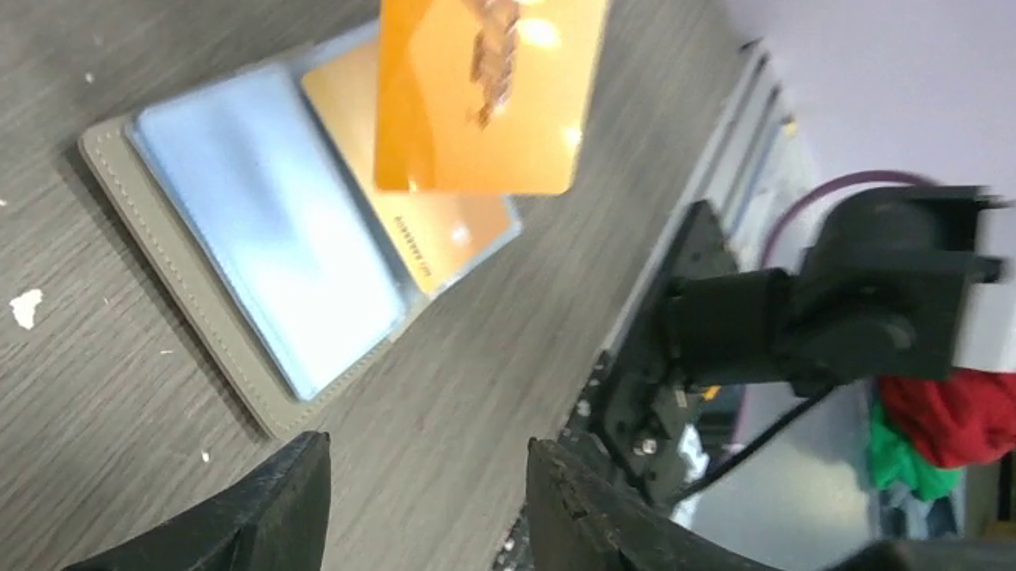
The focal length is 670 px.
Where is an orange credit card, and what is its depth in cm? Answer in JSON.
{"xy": [484, 56], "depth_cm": 15.4}
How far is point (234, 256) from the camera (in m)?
0.197
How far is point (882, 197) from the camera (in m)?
0.312
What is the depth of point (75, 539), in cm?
17.5
